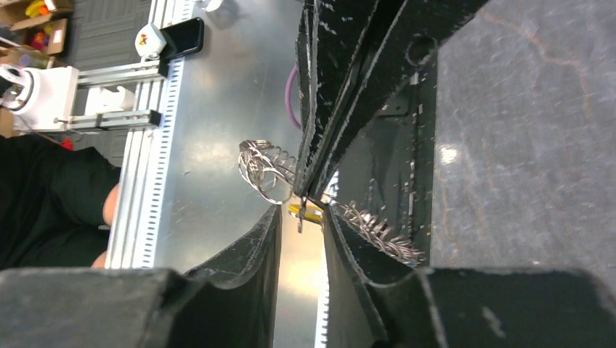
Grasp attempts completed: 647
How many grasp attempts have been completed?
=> 647 grasp attempts
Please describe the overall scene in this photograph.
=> A dark gripper is positioned over a smooth grey surface, near a small yellow item and some twisted, cord-like material. A metal rail with ruler-like markings runs along one side, with a dark phone-like device and white equipment close to it. Part of a person in dark clothing is visible at the left edge.
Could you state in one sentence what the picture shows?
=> The picture shows a close view of a dark gripper working above a grey work surface, with a person partly visible at the side.
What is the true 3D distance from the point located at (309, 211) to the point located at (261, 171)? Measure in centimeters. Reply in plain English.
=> It's about 4.2 cm.
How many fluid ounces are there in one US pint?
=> 16 US fluid ounces
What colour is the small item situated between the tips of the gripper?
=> Yellow
